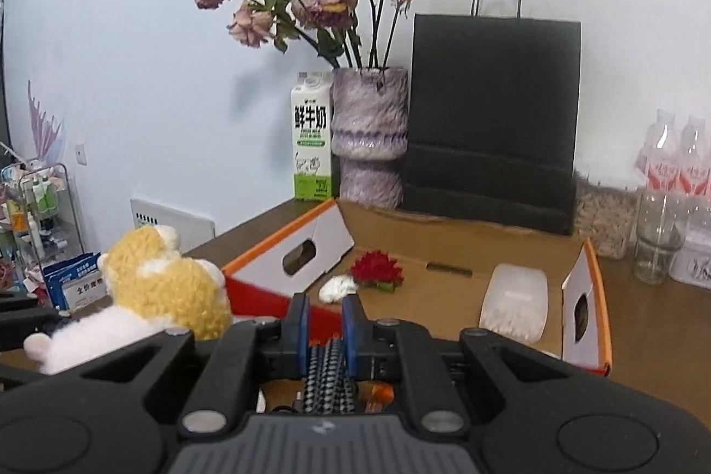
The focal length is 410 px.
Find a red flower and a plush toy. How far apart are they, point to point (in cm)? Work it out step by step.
Red flower: at (377, 269), depth ≈ 45.5 cm
Plush toy: at (159, 289), depth ≈ 19.1 cm
Gap across the image ≈ 14.6 cm
Depth gap = 45.5 - 19.1 = 26.4 cm
Total distance = √(gap across the image² + depth gap²) = √(14.6² + 26.4²) = 30.2 cm
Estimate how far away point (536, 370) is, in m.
0.071
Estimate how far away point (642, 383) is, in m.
0.266
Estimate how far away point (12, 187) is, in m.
1.424
